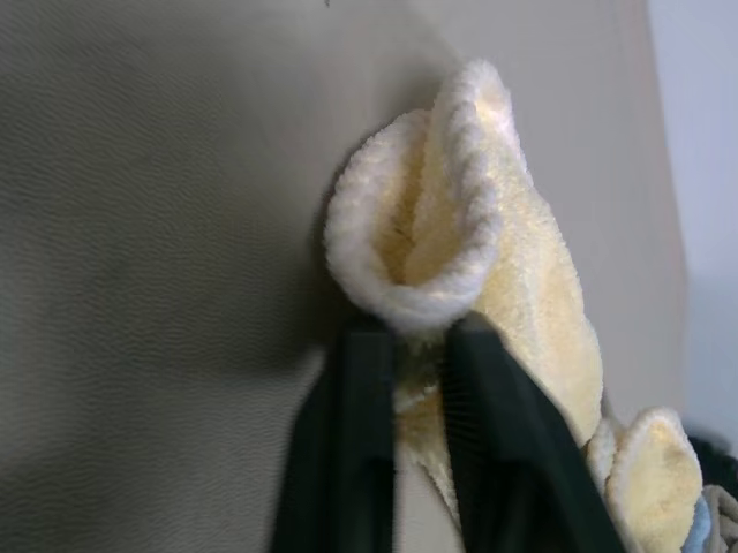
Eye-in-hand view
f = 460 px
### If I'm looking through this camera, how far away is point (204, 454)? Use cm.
7.9 centimetres

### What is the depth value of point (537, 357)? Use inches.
4.8 inches

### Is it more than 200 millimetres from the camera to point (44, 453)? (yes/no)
no

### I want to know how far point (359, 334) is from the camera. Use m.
0.075 metres

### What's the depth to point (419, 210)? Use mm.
104 millimetres

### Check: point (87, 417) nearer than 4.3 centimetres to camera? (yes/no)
no

